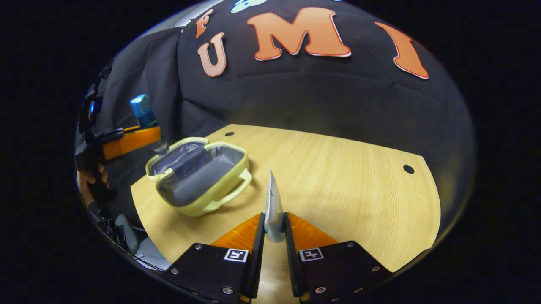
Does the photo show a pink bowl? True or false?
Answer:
False
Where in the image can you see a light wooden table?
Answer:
(346, 177)
